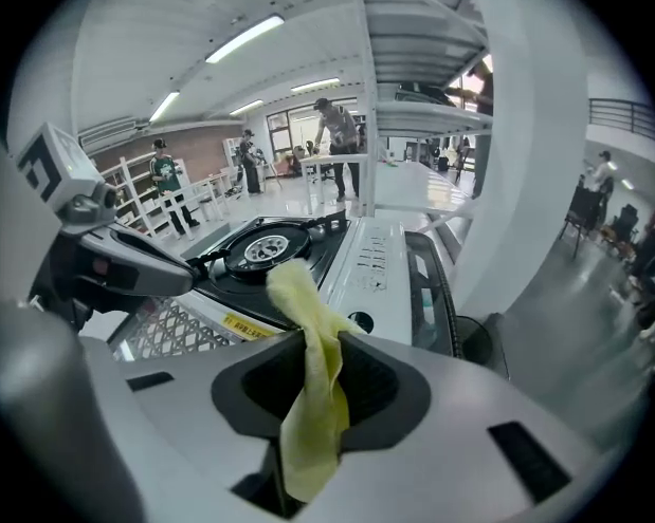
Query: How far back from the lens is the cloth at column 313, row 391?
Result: Around 9.2 cm.
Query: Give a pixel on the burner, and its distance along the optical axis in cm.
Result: column 268, row 246, 24.9 cm
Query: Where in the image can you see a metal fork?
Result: Not in this picture.
